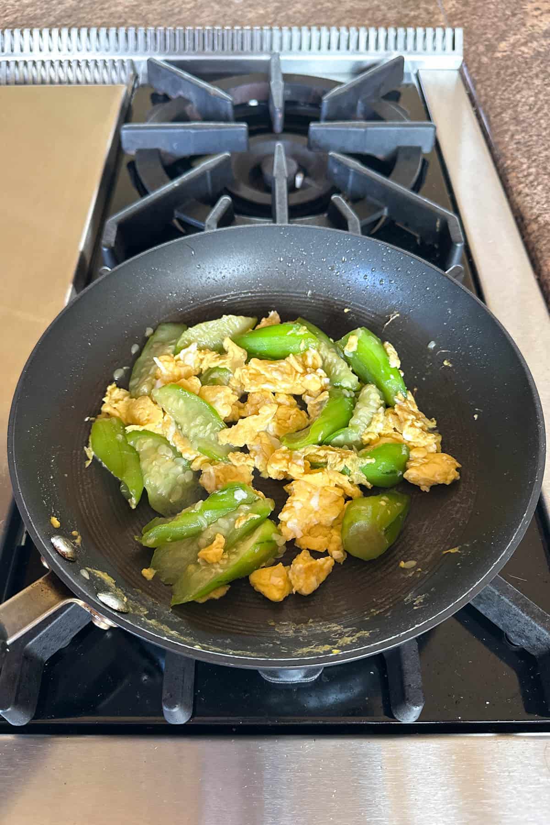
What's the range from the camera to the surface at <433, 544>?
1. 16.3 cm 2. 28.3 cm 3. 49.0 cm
3
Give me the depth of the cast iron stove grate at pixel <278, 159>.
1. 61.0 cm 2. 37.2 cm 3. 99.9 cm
1
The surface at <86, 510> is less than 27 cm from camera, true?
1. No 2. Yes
1
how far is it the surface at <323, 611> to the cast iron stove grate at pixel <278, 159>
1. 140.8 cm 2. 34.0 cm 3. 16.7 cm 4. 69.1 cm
2
